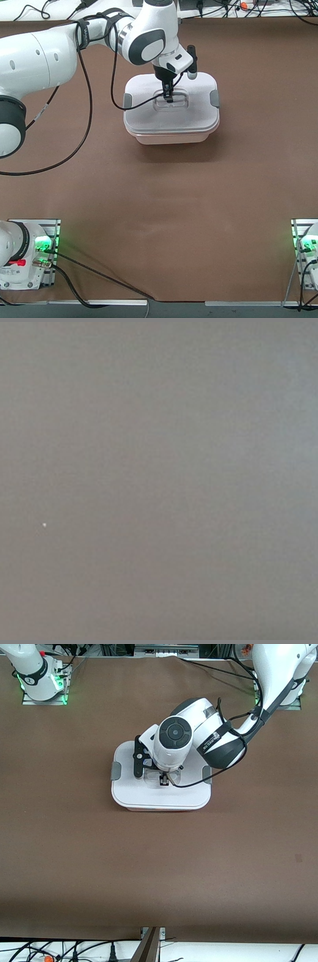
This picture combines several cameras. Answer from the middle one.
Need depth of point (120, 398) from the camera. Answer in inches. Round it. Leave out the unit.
24
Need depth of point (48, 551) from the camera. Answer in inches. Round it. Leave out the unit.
23
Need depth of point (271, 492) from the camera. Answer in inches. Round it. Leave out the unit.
25
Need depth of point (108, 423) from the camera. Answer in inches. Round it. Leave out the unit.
23
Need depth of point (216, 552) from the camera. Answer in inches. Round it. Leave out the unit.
24
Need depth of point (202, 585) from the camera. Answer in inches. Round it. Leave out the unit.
24
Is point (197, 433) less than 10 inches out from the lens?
No.
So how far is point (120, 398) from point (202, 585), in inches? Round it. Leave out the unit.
8
